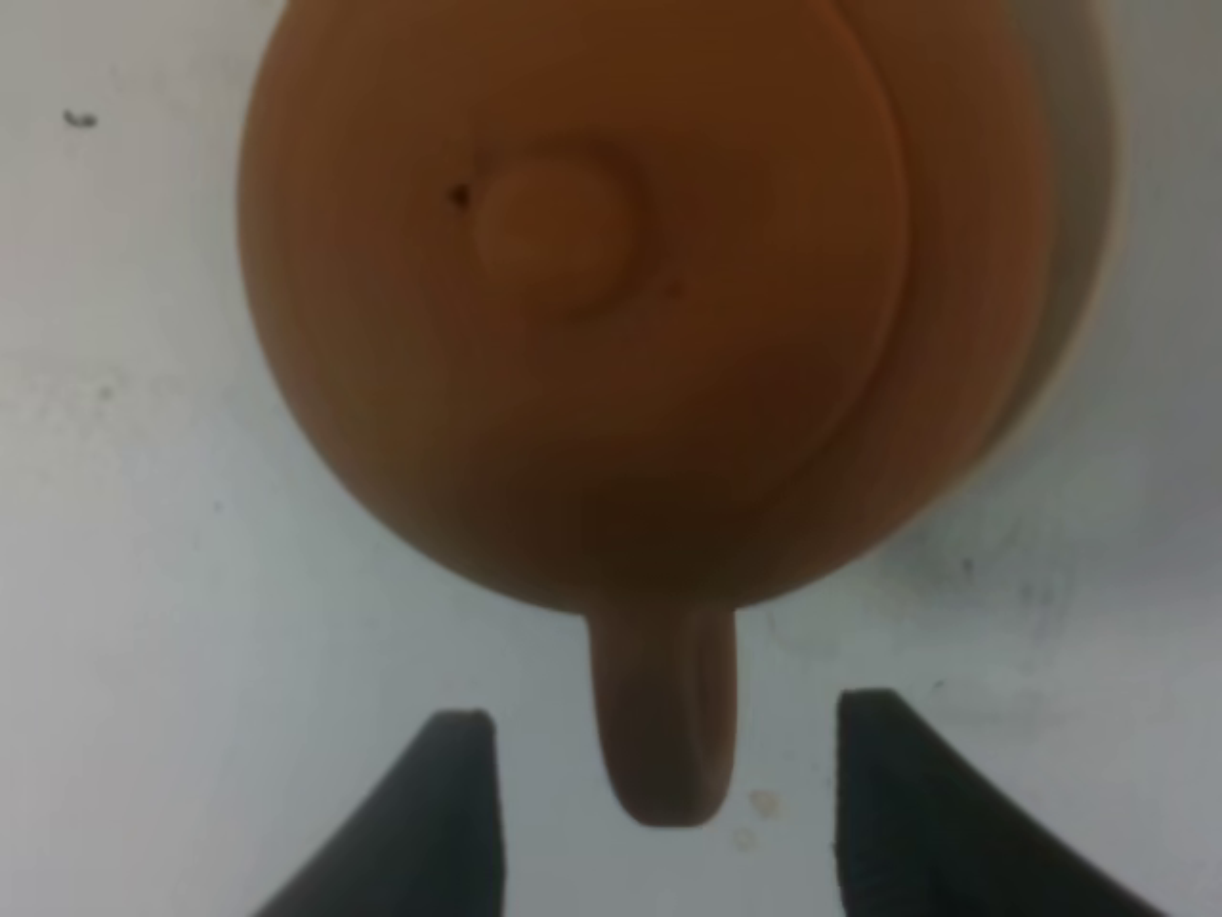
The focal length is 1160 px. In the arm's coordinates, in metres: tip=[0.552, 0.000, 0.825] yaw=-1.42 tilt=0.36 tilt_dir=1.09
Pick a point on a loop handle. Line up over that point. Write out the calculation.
Loop handle: at (667, 717)
Spot straight below the gripper: (653, 725)
Gap right in the image ≈ 0.002 m
Gap up in the image ≈ 0.001 m
Image right, in the arm's axes = (cos(yaw), sin(yaw)) = (cos(-1.42), sin(-1.42)) = (0.150, -0.989)
Image up, in the arm's axes = (-sin(yaw), cos(yaw)) = (0.989, 0.150)
Move = gap right · image right + gap up · image up = 0.002 · (0.150, -0.989) + 0.001 · (0.989, 0.150) = (0.001, -0.002) m
New position = tip + move = (0.552, 0.000) + (0.001, -0.002) = (0.553, -0.002) m
Distance to move = √(0.001² + (-0.002)²) = 0.002 m
Already lined up (within 0.02 m)? 0.002 < 0.02, so yes
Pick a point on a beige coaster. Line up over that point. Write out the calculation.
Beige coaster: at (1083, 251)
Spot straight below the gripper: (653, 725)
Gap right in the image ≈ 0.045 m
Gap up in the image ≈ 0.050 m
Image right, in the arm's axes = (cos(yaw), sin(yaw)) = (cos(-1.42), sin(-1.42)) = (0.150, -0.989)
Image up, in the arm's axes = (-sin(yaw), cos(yaw)) = (0.989, 0.150)
Move = gap right · image right + gap up · image up = 0.045 · (0.150, -0.989) + 0.050 · (0.989, 0.150) = (0.056, -0.037) m
New position = tip + move = (0.552, 0.000) + (0.056, -0.037) = (0.608, -0.037) m
Distance to move = √(0.056² + (-0.037)²) = 0.067 m
Already lined up (within 0.02 m)? 0.067 ≥ 0.02, so no
